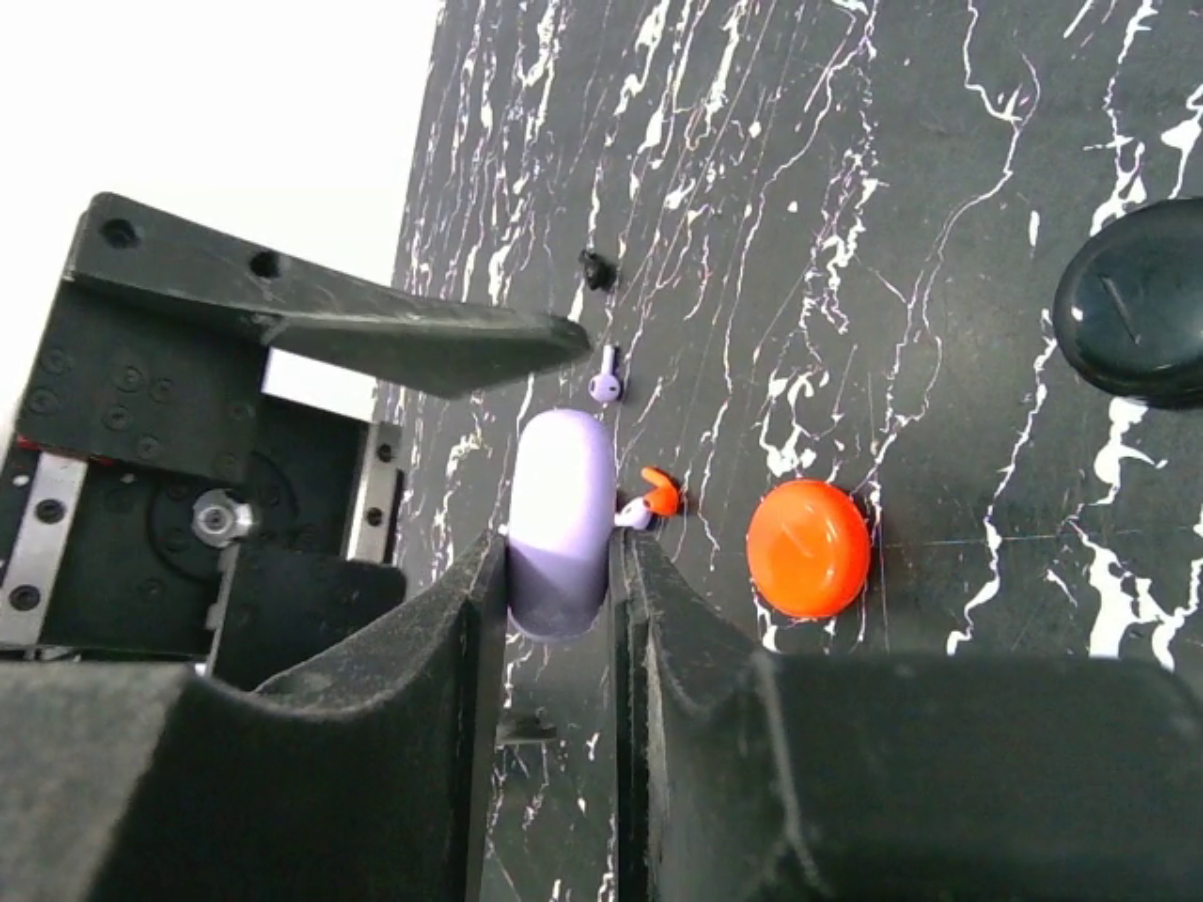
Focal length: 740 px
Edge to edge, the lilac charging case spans 1.9 cm.
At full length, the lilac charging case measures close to 4.6 cm.
